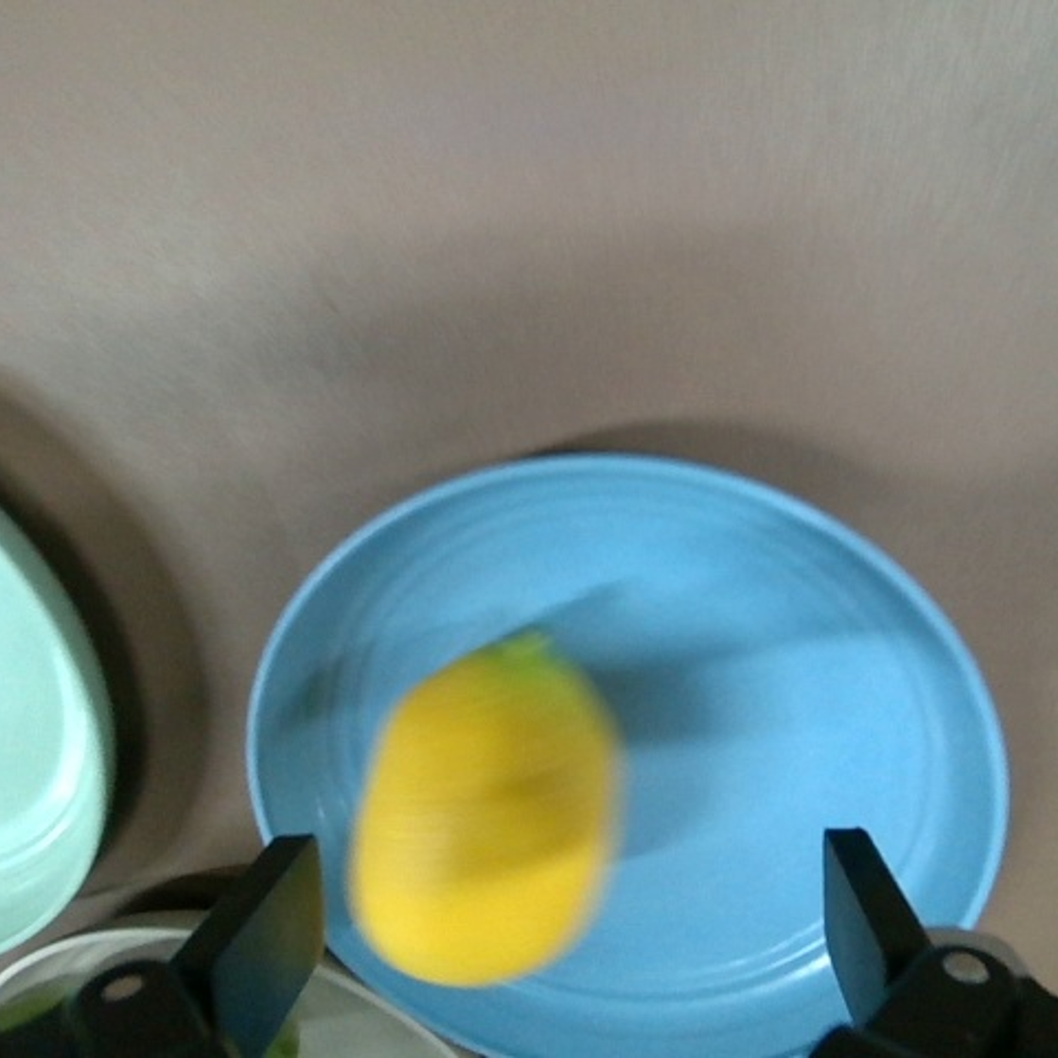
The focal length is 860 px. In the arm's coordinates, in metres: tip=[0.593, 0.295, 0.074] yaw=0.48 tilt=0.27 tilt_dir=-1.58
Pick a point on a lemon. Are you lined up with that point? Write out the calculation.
Lemon: at (486, 821)
Spot straight below the gripper: (619, 674)
Error right in the picture ≈ -0.023 m
Error up in the picture ≈ -0.009 m
Picture right, in the arm's axes = (cos(yaw), sin(yaw)) = (cos(0.48), sin(0.48)) = (0.887, 0.462)
Picture up, in the arm's axes = (-sin(yaw), cos(yaw)) = (-0.462, 0.887)
Move = error right · picture right + error up · picture up = -0.023 · (0.887, 0.462) + (-0.009) · (-0.462, 0.887) = (-0.016, -0.019) m
Target = tip + move = (0.593, 0.295) + (-0.016, -0.019) = (0.577, 0.276) m
Length of the move = √((-0.016)² + (-0.019)²) = 0.025 m
Lined up (within 0.02 m)? 0.025 ≥ 0.02, so no
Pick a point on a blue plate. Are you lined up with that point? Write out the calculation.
Blue plate: at (803, 730)
Spot straight below the gripper: (619, 674)
Error right in the picture ≈ 0.048 m
Error up in the picture ≈ -0.014 m
Picture right, in the arm's axes = (cos(yaw), sin(yaw)) = (cos(0.48), sin(0.48)) = (0.887, 0.462)
Picture up, in the arm's axes = (-sin(yaw), cos(yaw)) = (-0.462, 0.887)
Move = error right · picture right + error up · picture up = 0.048 · (0.887, 0.462) + (-0.014) · (-0.462, 0.887) = (0.049, 0.010) m
Target = tip + move = (0.593, 0.295) + (0.049, 0.010) = (0.642, 0.305) m
Length of the move = √(0.049² + 0.010²) = 0.050 m
Lined up (within 0.02 m)? 0.050 ≥ 0.02, so no
